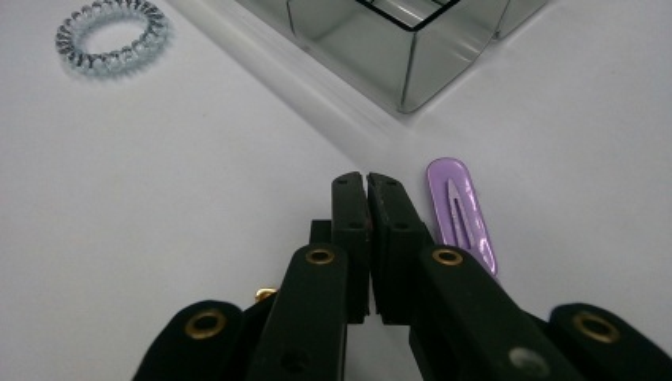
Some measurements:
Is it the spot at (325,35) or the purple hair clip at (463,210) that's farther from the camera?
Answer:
Looks like the spot at (325,35).
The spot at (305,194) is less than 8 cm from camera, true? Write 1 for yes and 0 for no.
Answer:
0
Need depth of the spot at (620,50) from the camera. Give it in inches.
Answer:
About 5.9 in from the camera.
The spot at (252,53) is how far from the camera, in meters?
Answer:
0.160 m from the camera.
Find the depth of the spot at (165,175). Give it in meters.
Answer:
0.130 m from the camera.
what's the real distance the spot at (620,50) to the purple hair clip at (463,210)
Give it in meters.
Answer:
Somewhere around 0.115 m.
